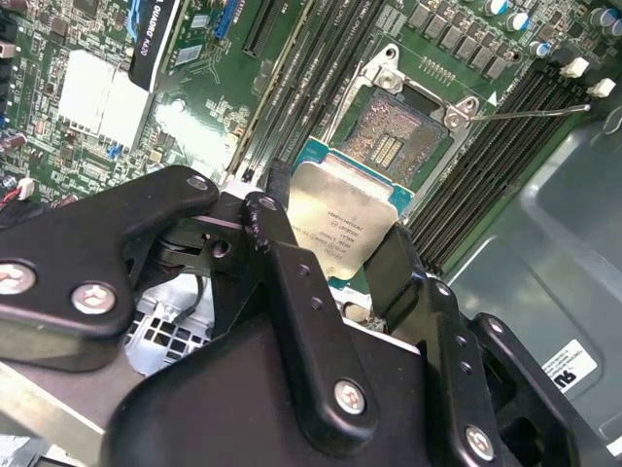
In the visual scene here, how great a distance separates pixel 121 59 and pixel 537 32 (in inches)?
9.08

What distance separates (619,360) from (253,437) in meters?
0.169

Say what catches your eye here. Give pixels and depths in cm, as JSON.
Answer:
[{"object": "cpu", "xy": [342, 225], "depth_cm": 14.5}]

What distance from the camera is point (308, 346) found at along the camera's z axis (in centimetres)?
6.6

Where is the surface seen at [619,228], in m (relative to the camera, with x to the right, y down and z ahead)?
(0.148, -0.002, 0.182)

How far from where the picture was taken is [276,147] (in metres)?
0.237

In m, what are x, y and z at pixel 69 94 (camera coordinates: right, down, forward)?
(-0.137, -0.078, 0.218)

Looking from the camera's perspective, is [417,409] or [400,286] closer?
[417,409]

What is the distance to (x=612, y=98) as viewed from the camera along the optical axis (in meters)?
0.216

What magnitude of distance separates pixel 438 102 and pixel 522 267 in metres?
0.108

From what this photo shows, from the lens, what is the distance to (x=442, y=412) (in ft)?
0.231

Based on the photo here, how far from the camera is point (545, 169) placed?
242 mm

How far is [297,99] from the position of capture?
0.223 m

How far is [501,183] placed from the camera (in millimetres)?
245

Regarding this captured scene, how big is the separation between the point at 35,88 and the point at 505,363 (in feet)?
0.898

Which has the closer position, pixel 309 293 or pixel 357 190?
pixel 309 293

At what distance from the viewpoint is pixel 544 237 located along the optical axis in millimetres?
218

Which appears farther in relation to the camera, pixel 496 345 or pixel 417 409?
pixel 496 345
